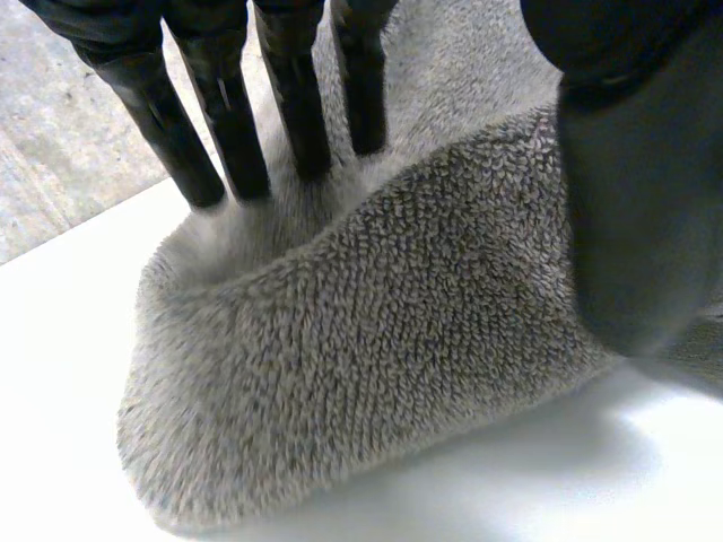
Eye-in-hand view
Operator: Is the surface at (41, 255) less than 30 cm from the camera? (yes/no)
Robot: No
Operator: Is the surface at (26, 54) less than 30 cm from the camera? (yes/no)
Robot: No
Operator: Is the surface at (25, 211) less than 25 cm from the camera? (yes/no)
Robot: No
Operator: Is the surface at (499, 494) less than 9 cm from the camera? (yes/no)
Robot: No
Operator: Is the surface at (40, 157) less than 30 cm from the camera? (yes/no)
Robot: No
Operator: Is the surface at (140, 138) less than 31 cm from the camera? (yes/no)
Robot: No
